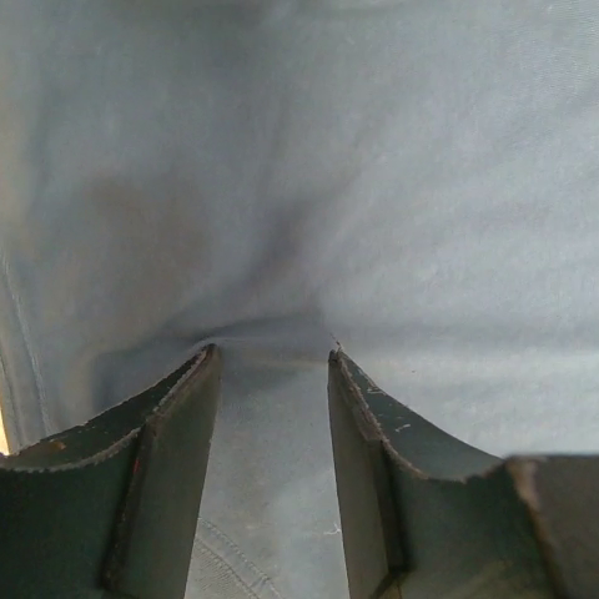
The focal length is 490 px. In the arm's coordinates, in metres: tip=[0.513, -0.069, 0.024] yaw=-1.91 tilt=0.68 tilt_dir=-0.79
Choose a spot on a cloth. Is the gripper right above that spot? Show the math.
Cloth: pixel (439, 187)
Going straight down, the gripper lands at: (261, 347)
Offset right in the image ≈ 0.061 m
Offset up in the image ≈ 0.051 m
Image right, in the arm's axes = (cos(yaw), sin(yaw)) = (cos(-1.91), sin(-1.91)) = (-0.333, -0.943)
Image up, in the arm's axes = (-sin(yaw), cos(yaw)) = (0.943, -0.333)
Move = offset right * image right + offset up * image up = 0.061 * (-0.333, -0.943) + 0.051 * (0.943, -0.333) = (0.028, -0.075) m
Target = tip + move = (0.513, -0.069) + (0.028, -0.075) = (0.541, -0.144) m
Distance to move = sqrt(0.028^2 + (-0.075)^2) = 0.080 m
Lined up (within 0.02 m)? 0.080 >= 0.02, so no
